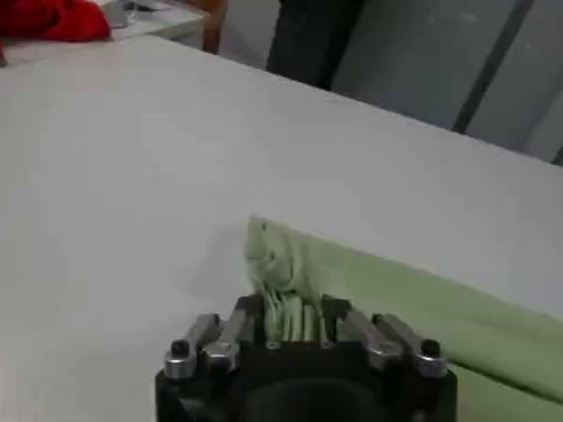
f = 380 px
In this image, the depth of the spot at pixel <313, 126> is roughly 49.4 cm.
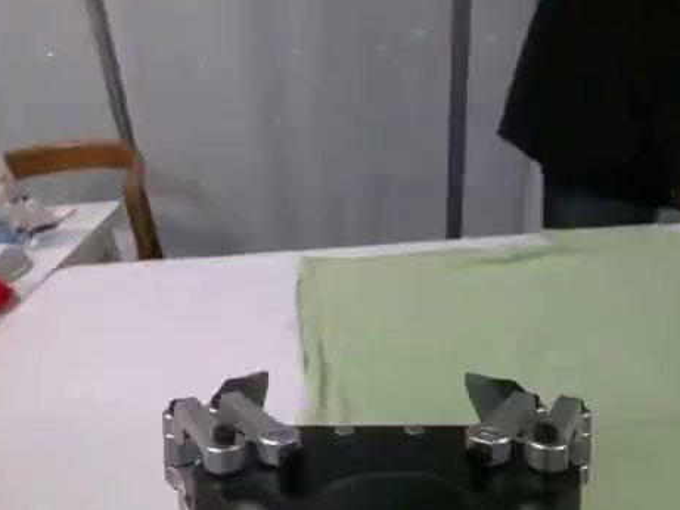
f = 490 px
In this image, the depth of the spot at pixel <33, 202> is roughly 84.6 cm.
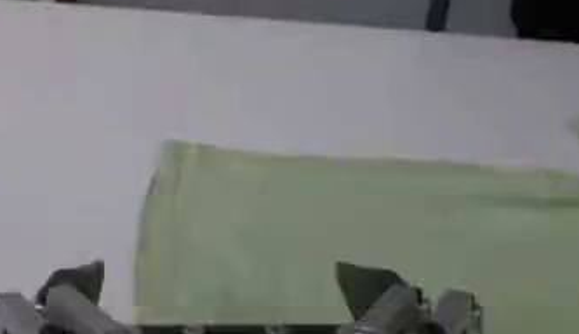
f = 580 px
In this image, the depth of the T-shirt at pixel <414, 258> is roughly 36.8 cm.
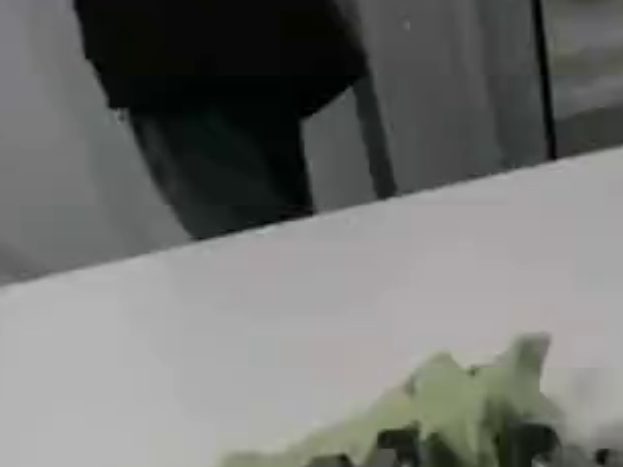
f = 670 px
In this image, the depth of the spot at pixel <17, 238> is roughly 200.3 cm.
